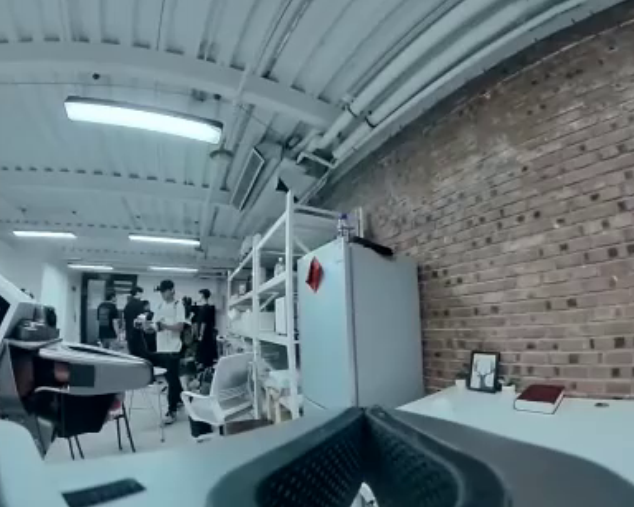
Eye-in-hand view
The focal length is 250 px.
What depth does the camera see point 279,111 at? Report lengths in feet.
6.2
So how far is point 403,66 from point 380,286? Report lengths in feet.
4.2
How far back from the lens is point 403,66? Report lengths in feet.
4.1
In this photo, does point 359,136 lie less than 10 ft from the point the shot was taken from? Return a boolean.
true
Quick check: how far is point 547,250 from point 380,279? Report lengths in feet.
2.7
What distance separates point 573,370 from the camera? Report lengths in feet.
2.0
